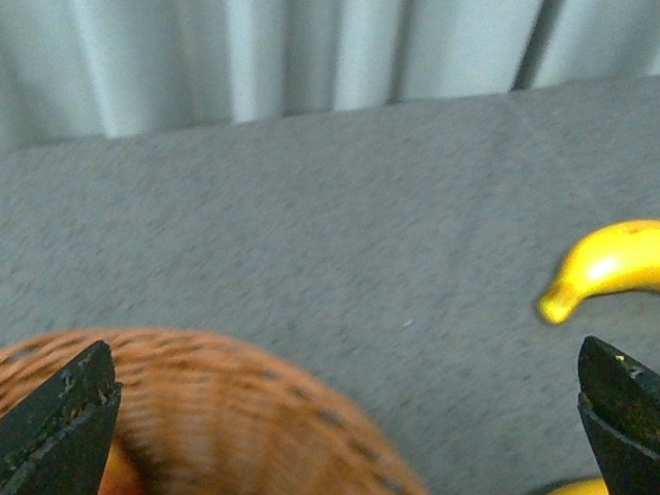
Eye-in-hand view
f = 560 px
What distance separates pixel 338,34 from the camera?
42.0 cm
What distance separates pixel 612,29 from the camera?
50.4 cm
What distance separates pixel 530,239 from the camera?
37.1 cm
